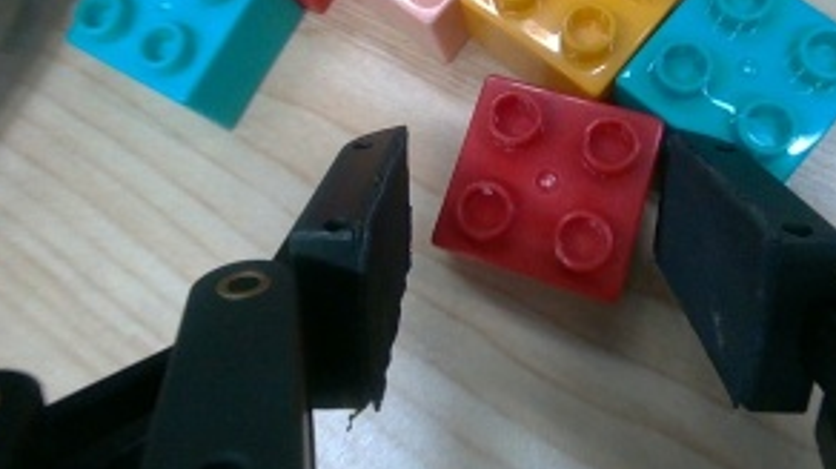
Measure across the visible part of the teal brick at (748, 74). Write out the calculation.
True size ~ 3.2 cm
Endpoints: (665, 20), (831, 128)
Apparent size = sqrt((831 - 665)**2 + (128 - 20)**2) = 198 px
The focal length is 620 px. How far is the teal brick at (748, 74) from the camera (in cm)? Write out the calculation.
Distance from the camera = focal length * true size / apparent size = 620 * 3.2 / 198 = 10.0 cm
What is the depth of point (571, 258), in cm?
9.8
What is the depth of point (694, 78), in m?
0.104
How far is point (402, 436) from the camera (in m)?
0.114
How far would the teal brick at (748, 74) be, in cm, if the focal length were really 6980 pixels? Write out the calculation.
Distance from the camera = focal length * true size / apparent size = 6980 * 3.2 / 198 = 112.8 cm
